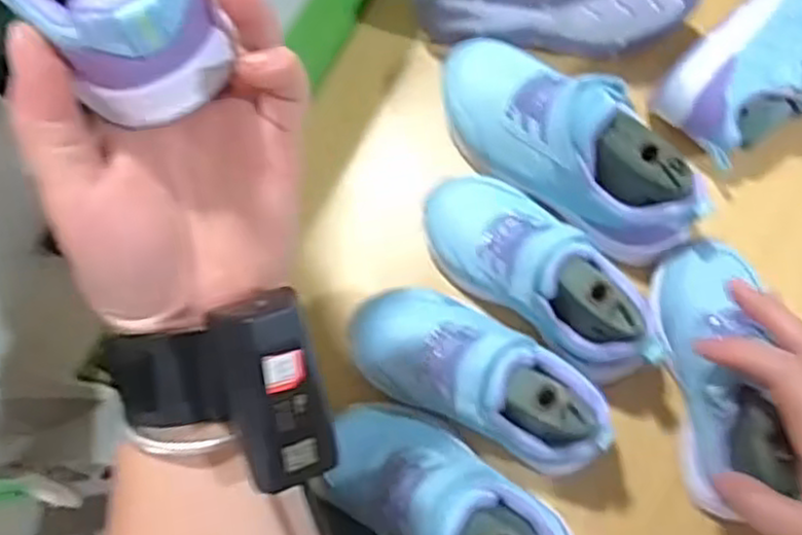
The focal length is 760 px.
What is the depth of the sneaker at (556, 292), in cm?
46.3
